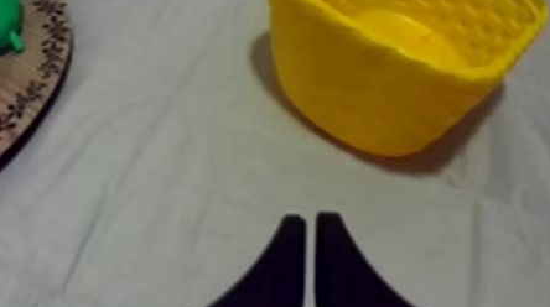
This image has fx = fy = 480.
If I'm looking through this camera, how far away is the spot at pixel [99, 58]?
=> roughly 36.4 centimeters
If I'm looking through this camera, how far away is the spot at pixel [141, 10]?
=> roughly 40.9 centimeters
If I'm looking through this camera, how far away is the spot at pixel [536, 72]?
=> roughly 46.2 centimeters
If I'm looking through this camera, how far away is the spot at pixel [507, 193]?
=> roughly 34.6 centimeters
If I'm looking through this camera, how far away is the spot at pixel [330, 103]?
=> roughly 31.7 centimeters
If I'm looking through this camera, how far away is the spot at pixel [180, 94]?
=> roughly 35.3 centimeters
